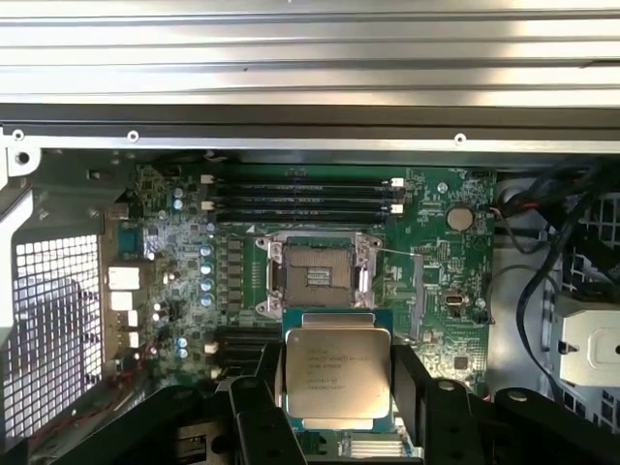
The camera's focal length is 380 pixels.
Input: Please report the distance between the lens and the motherboard at (x=435, y=252). Report lengths in cm. Just the number.
Output: 31.6
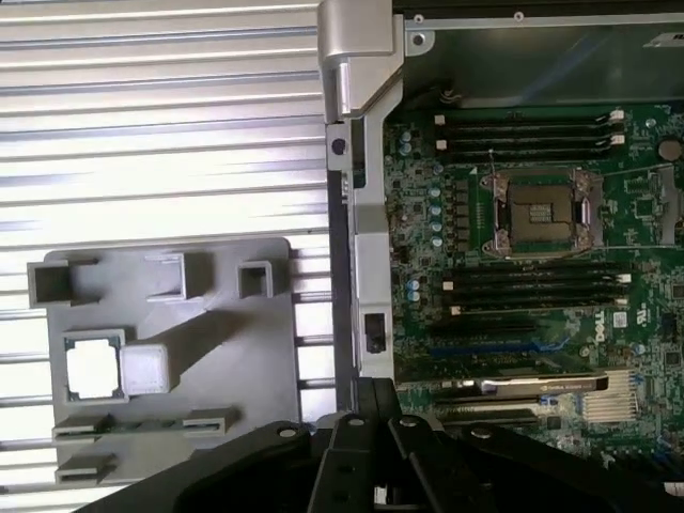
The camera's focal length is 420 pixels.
Input: Please report the distance between the lens and the cpu at (x=94, y=366). Report lengths in cm. Just the number.
Output: 35.3
